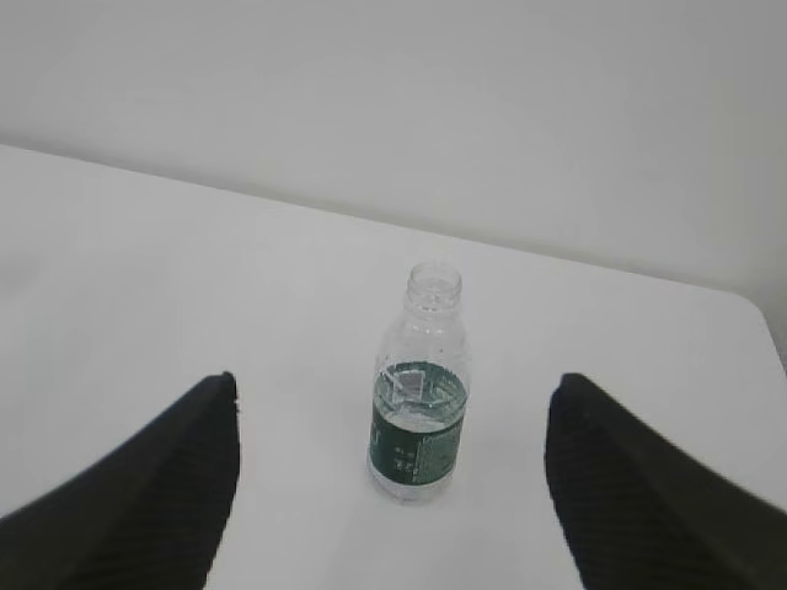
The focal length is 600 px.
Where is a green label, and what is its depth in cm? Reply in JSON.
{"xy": [411, 457], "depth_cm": 37.0}
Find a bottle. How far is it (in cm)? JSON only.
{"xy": [422, 371], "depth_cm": 34.1}
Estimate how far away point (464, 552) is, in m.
0.381
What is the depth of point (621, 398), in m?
0.492
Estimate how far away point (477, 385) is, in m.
0.491
